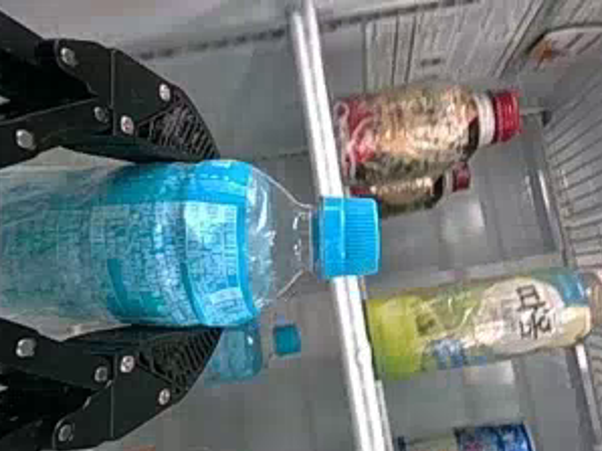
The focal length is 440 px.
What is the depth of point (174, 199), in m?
0.150
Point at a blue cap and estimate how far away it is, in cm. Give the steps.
Location: (350, 239)
Endpoints: (349, 199), (349, 274)
Span in the image = 274 − 199 = 75 px
True span ≈ 3.0 cm
Depth = focal length × true span / span in the image = 440 × 3.0 / 75 = 17.6 cm
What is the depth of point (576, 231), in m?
0.571
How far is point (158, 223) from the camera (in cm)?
14.8
